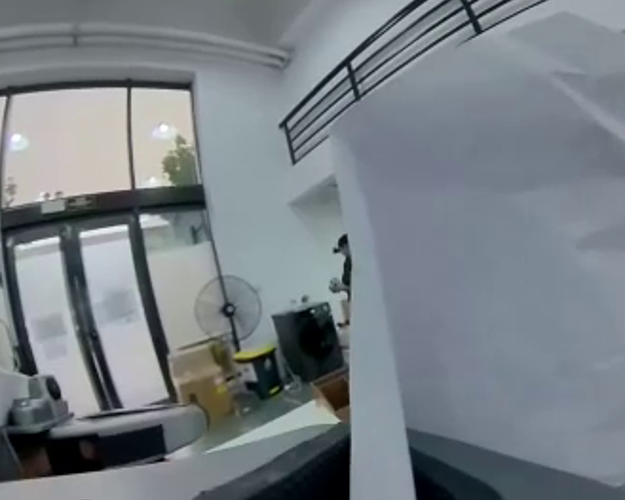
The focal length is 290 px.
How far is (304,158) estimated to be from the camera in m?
4.044

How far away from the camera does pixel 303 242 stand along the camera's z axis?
4440 mm

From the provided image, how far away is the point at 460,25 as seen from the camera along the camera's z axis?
209.7cm

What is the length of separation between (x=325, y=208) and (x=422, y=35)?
114.99 inches

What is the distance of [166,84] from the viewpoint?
402.9 centimetres

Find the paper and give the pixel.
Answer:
(532,236)

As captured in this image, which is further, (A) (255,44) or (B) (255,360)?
(A) (255,44)

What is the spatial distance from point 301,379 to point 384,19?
14.378ft

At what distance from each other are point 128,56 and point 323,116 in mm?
2906

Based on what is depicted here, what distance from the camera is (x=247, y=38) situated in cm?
422.3

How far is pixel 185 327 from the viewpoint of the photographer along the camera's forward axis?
3501 millimetres

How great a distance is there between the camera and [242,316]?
3.482 metres

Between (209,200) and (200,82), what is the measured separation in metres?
1.884

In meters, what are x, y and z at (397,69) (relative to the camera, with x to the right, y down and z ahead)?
(0.852, -1.959, 2.768)

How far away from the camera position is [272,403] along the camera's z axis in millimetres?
2784

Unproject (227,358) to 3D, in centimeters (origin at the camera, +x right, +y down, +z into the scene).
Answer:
(-108.6, 131.7, 338.9)

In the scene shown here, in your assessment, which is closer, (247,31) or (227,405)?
(227,405)
